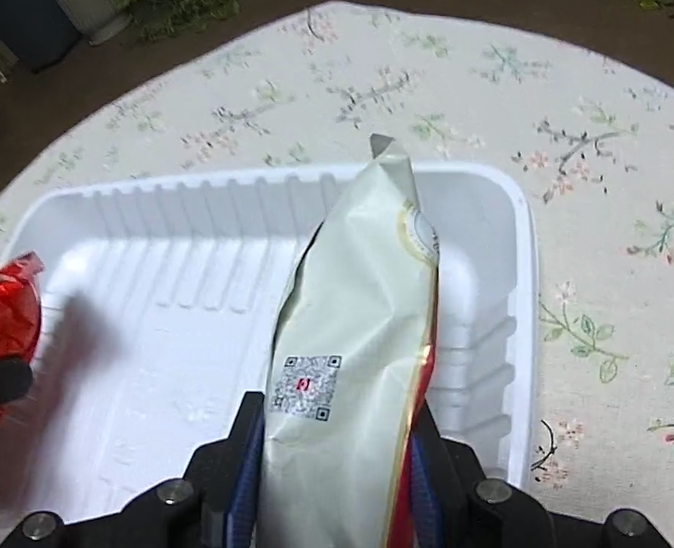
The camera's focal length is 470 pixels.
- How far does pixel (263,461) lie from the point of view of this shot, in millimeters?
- It's 99 millimeters away.
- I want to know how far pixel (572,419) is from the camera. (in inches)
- Roughly 5.5 inches from the viewpoint.
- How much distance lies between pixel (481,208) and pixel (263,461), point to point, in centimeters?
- Straight line: 11.9 centimeters.
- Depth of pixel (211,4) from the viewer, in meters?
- Estimated at 1.488 meters.
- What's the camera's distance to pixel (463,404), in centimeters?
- I'd say 15.0 centimeters.
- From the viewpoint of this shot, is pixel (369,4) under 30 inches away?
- no
